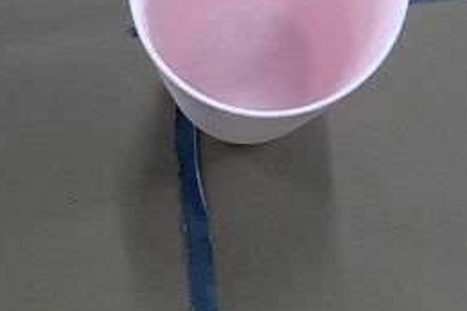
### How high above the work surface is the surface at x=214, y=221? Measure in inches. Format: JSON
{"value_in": 0.0}

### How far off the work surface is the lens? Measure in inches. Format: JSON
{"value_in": 12.0}

